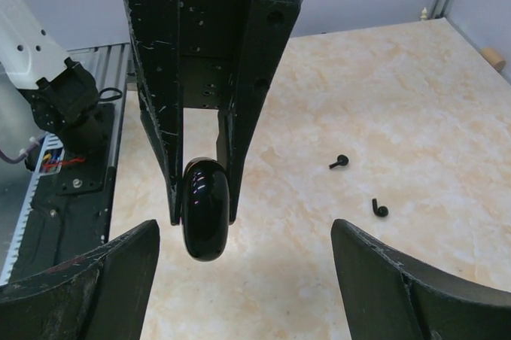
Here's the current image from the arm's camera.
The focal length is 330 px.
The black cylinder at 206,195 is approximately 0.023 meters in width.
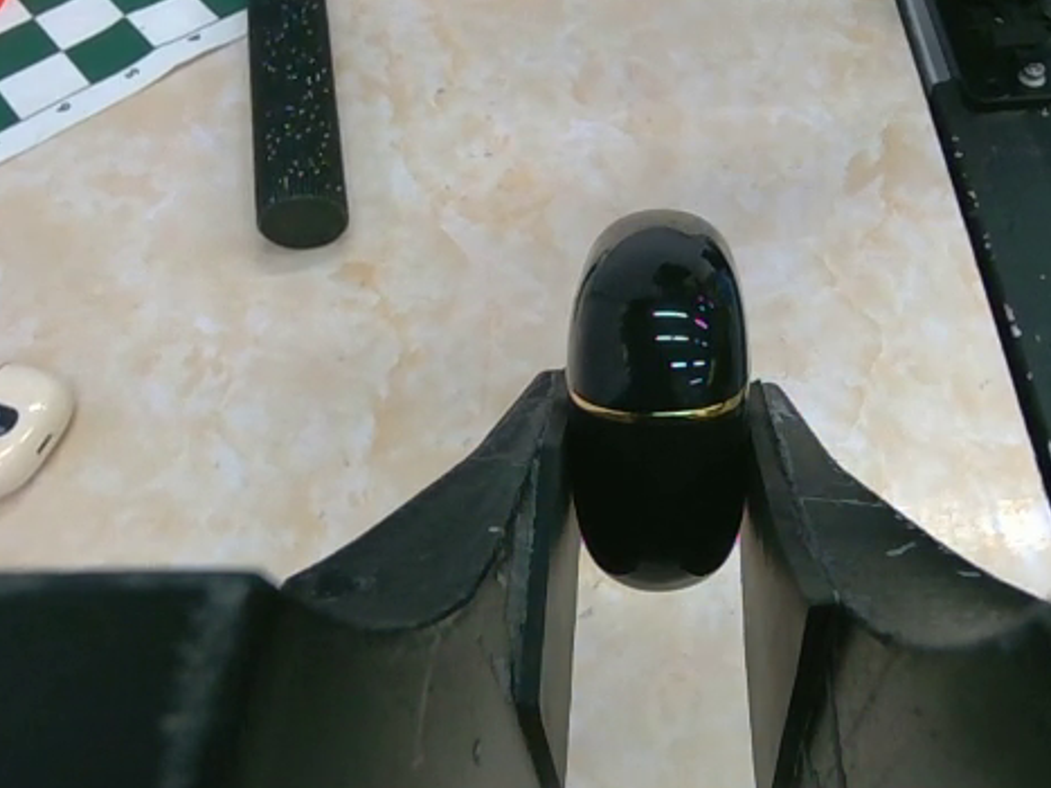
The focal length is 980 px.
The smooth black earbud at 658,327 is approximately 0.021 meters in width.
